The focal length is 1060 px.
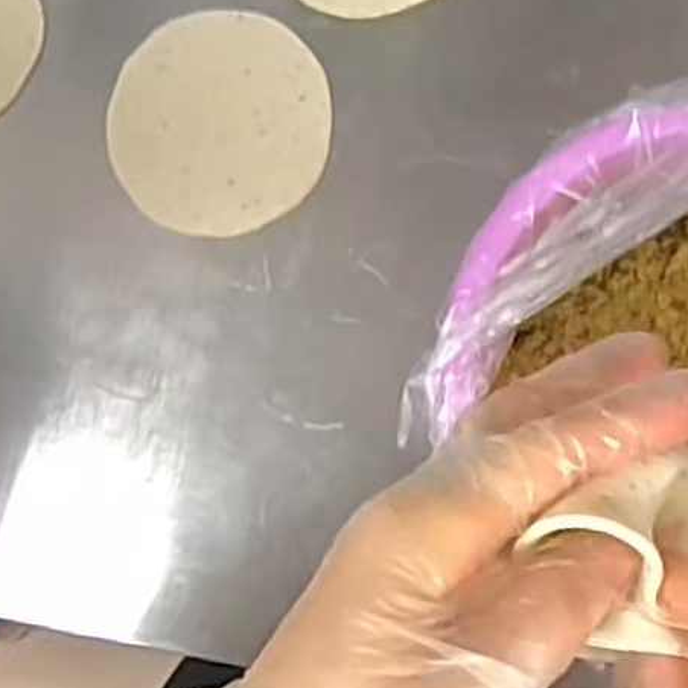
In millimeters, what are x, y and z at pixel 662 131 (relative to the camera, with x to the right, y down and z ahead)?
(155, -103, 494)

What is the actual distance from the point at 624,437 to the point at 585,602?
3.9 cm

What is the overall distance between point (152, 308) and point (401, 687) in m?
0.42

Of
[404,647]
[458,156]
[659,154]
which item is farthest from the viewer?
[458,156]

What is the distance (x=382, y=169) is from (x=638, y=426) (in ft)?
1.26

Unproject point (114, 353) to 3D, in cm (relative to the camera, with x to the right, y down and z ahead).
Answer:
(-12.9, 0.4, 62.2)

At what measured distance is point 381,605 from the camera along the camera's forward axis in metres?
0.23

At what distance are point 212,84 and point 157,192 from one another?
74mm

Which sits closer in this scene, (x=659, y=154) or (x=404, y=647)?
(x=404, y=647)

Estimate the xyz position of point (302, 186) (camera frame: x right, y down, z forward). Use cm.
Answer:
(-2.4, -9.3, 61.7)

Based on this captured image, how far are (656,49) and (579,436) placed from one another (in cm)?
43.4

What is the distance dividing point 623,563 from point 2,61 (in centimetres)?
53.1

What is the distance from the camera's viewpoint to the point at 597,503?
0.25 m

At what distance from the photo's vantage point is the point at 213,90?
2.064 ft

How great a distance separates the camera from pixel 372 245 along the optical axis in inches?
24.23

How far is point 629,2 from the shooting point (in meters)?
0.61

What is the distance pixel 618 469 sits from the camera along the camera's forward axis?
0.832 feet

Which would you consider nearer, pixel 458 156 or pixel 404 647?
pixel 404 647

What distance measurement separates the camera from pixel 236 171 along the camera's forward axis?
0.62m

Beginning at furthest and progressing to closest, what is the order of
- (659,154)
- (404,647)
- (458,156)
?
(458,156), (659,154), (404,647)

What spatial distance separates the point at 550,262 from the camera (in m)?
0.49

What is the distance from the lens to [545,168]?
1.631 feet
